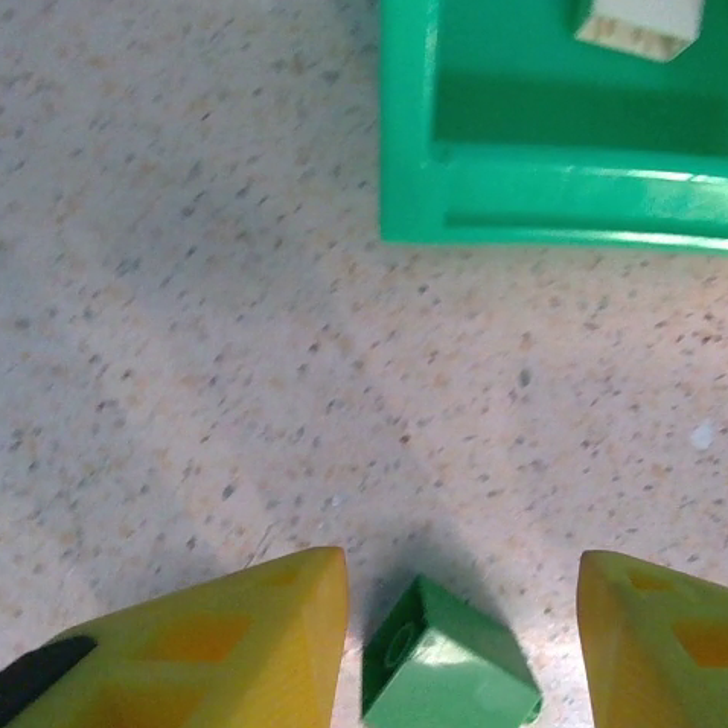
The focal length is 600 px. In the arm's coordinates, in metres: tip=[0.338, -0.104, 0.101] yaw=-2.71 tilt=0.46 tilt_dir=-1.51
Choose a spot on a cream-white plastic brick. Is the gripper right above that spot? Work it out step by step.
Cream-white plastic brick: at (637, 22)
Where the gripper would land: (412, 461)
Error right in the picture ≈ 0.060 m
Error up in the picture ≈ 0.126 m
Picture right, in the arm's axes = (cos(yaw), sin(yaw)) = (cos(-2.71), sin(-2.71)) = (-0.908, -0.418)
Picture up, in the arm's axes = (-sin(yaw), cos(yaw)) = (0.418, -0.908)
Move = error right × picture right + error up × picture up = 0.060 × (-0.908, -0.418) + 0.126 × (0.418, -0.908) = (-0.002, -0.139) m
New position = tip + move = (0.338, -0.104) + (-0.002, -0.139) = (0.336, -0.243) m
Length of the move = √((-0.002)² + (-0.139)²) = 0.139 m
Lined up (within 0.02 m)? 0.139 ≥ 0.02, so no
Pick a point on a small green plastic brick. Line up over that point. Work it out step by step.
Small green plastic brick: at (451, 676)
Where the gripper would land: (412, 461)
Error right in the picture ≈ 0.007 m
Error up in the picture ≈ -0.051 m
Picture right, in the arm's axes = (cos(yaw), sin(yaw)) = (cos(-2.71), sin(-2.71)) = (-0.908, -0.418)
Picture up, in the arm's axes = (-sin(yaw), cos(yaw)) = (0.418, -0.908)
Move = error right × picture right + error up × picture up = 0.007 × (-0.908, -0.418) + (-0.051) × (0.418, -0.908) = (-0.028, 0.043) m
New position = tip + move = (0.338, -0.104) + (-0.028, 0.043) = (0.310, -0.061) m
Length of the move = √((-0.028)² + 0.043²) = 0.051 m
Already lined up (within 0.02 m)? 0.051 ≥ 0.02, so no
